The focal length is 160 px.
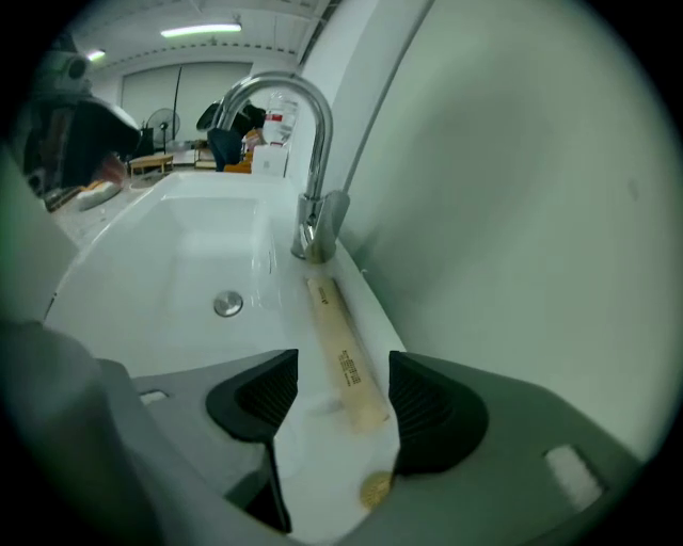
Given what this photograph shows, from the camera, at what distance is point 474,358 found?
0.601 ft

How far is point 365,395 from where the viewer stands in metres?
0.15

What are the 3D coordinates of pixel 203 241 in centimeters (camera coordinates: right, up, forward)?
(-41.0, 9.3, 38.7)

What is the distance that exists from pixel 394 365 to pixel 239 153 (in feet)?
8.37

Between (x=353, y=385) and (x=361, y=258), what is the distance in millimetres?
333

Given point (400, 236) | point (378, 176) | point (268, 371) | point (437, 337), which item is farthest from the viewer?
point (378, 176)

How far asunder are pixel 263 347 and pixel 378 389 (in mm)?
218

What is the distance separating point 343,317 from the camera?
0.20m

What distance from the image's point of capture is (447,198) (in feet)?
0.74

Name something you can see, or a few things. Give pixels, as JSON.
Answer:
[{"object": "stick", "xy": [343, 358]}]

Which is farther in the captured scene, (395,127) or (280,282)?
(395,127)

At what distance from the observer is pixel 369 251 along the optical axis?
0.41 meters

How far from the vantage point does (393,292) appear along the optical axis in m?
0.34

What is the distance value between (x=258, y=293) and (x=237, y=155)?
2.25 meters

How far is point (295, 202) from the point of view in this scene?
1.477 ft

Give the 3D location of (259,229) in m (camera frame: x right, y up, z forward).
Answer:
(-0.228, 0.119, 0.411)

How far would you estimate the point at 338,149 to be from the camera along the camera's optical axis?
39.1 centimetres

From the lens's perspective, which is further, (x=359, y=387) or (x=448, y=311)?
(x=448, y=311)
